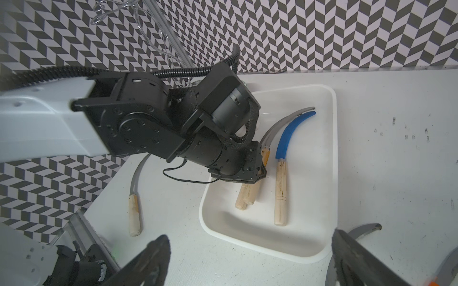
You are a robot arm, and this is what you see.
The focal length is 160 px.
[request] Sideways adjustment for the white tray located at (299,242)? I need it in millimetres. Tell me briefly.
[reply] About 106 millimeters right, I think.
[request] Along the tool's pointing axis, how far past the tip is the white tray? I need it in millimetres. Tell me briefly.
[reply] 124 millimeters.
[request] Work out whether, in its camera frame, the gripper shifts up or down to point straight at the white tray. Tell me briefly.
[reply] The answer is down.
